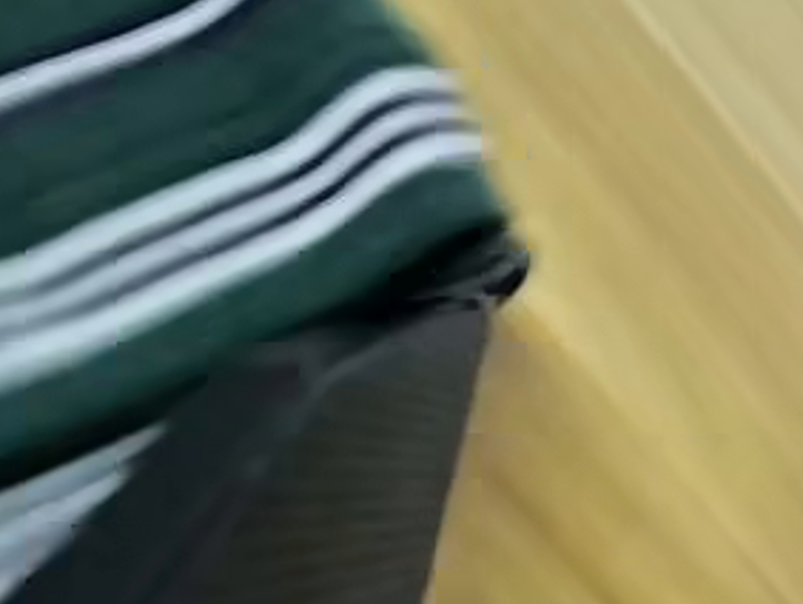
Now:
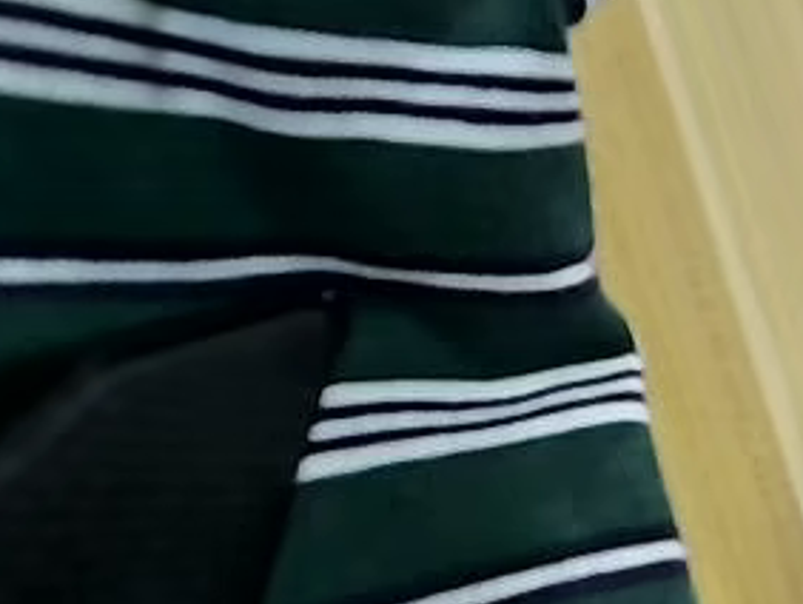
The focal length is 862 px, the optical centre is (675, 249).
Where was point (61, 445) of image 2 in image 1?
on the gripper
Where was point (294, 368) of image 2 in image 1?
on the gripper
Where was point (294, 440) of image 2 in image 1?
on the gripper
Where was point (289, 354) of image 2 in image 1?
on the gripper
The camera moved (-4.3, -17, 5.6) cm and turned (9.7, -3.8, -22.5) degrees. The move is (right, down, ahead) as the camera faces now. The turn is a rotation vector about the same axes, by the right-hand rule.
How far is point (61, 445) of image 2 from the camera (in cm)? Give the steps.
Same point in image 1: it moves with the camera, so can't triangulate
Depth ≈ 6.1 cm
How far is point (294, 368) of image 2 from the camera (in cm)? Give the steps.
Same point in image 1: it moves with the camera, so can't triangulate
Depth ≈ 9.1 cm
